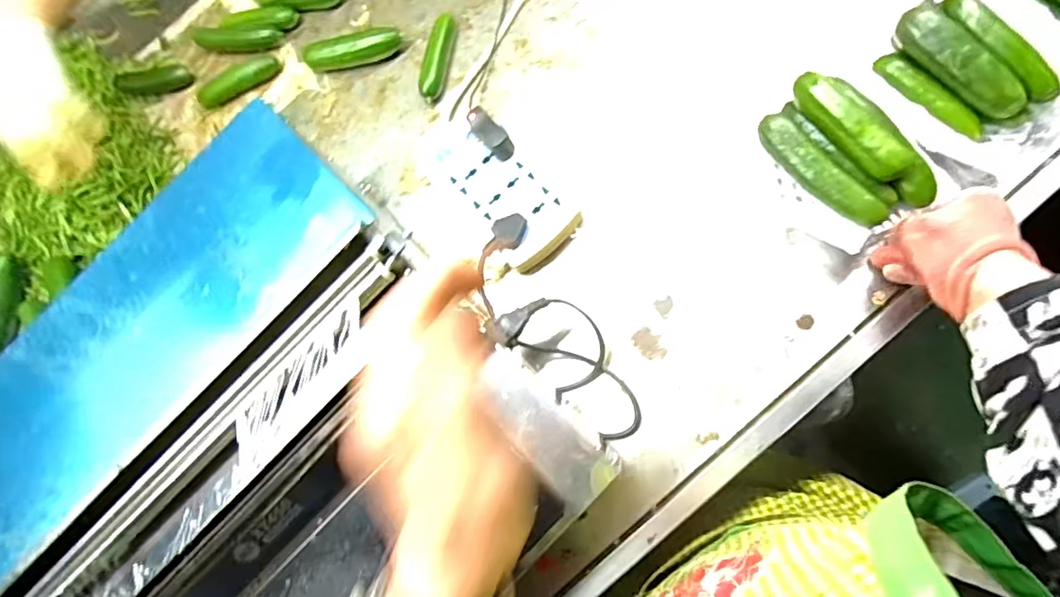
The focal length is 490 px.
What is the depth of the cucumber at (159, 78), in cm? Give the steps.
Endpoints: (118, 88), (193, 73)
Real span ≈ 10.5 cm
Span in the image = √((193 - 118)² + (88 - 73)²) = 76 px
Depth = focal length · real span / span in the image = 490 · 10.5 / 76 = 67.7 cm
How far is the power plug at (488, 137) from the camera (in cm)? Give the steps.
Endpoints: (469, 111), (512, 157)
Real span ≈ 6.6 cm
Span in the image = √((512 - 469)² + (157 - 111)²) = 63 px
Depth = focal length · real span / span in the image = 490 · 6.6 / 63 = 51.3 cm
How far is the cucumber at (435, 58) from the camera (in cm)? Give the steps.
Endpoints: (448, 12), (428, 104)
Real span ≈ 11.2 cm
Span in the image = √((448 - 428)² + (104 - 12)²) = 94 px
Depth = focal length · real span / span in the image = 490 · 11.2 / 94 = 58.4 cm
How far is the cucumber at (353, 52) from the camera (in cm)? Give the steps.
Endpoints: (304, 62), (404, 37)
Real span ≈ 12.9 cm
Span in the image = √((404 - 304)² + (62 - 37)²) = 103 px
Depth = focal length · real span / span in the image = 490 · 12.9 / 103 = 61.4 cm
